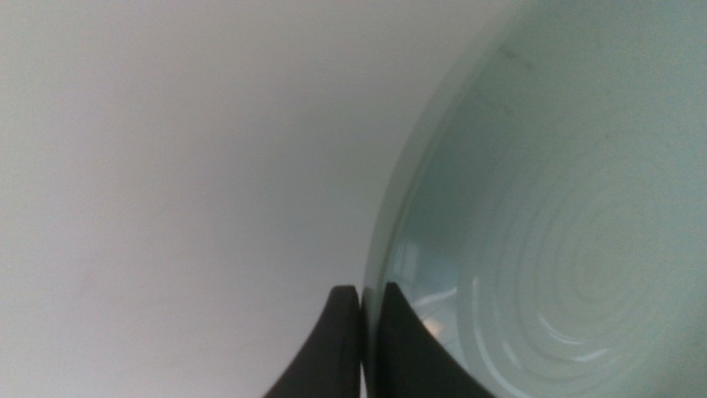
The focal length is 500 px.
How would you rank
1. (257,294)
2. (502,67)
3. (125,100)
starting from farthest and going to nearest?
(257,294) → (125,100) → (502,67)

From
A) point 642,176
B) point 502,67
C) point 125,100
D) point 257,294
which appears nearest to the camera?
point 502,67

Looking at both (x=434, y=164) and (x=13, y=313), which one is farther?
(x=13, y=313)

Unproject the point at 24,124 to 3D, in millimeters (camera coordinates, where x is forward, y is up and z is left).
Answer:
(183, 28, 122)

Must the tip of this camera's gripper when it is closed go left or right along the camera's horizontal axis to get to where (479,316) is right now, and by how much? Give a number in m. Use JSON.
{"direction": "right", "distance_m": 0.034}

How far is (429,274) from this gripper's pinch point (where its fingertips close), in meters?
0.035

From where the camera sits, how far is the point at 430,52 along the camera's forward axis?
20.5 centimetres

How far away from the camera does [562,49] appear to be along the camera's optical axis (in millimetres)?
145

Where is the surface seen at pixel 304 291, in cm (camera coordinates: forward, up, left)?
(21.6, -3.9, 2.4)

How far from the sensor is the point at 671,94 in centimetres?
15.9

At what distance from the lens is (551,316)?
0.165 metres

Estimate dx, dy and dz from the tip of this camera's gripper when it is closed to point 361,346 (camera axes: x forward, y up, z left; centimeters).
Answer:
(-1.0, -0.3, 0.3)

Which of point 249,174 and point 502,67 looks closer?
point 502,67

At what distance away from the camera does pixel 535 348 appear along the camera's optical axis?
0.166 meters

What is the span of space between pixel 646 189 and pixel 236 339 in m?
0.167

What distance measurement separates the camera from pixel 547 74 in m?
0.146

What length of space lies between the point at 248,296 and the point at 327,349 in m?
0.131

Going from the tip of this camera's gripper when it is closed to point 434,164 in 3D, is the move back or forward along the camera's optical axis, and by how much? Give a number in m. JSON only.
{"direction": "forward", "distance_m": 0.025}

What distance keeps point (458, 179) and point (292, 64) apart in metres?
0.088

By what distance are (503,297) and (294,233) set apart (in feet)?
0.299

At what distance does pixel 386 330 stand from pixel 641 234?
0.119m

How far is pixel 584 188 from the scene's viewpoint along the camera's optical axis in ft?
0.518

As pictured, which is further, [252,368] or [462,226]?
[252,368]

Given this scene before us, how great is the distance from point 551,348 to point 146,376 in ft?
0.529

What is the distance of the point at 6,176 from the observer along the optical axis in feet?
0.608

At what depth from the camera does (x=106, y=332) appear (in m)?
0.204

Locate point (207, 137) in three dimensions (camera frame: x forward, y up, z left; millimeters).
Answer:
(196, 25, 59)
